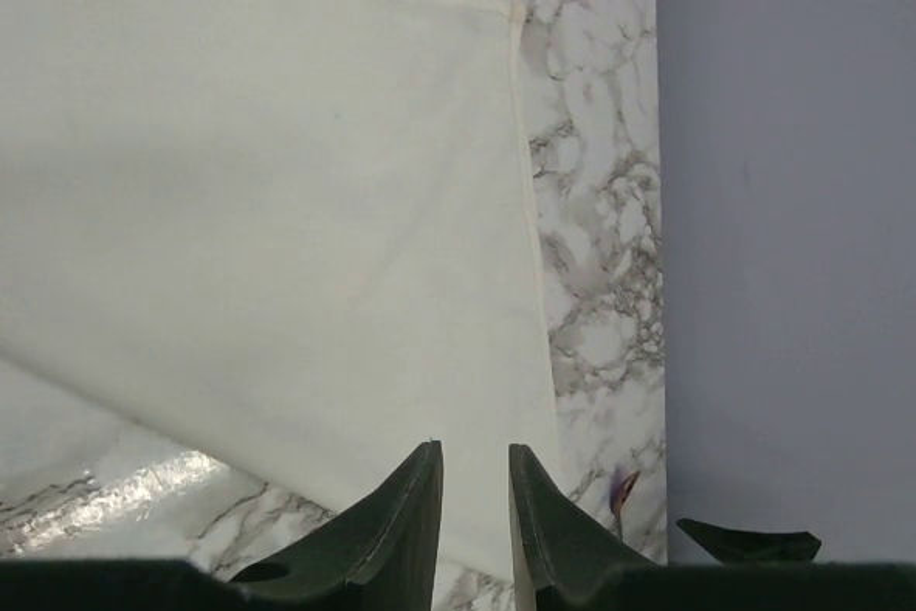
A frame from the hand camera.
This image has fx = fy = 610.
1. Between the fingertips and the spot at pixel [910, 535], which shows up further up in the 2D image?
the fingertips
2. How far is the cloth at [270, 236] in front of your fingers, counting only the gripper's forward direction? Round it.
15 cm
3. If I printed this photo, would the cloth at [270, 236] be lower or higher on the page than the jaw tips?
higher
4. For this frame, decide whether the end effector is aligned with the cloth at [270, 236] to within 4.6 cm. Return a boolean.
false
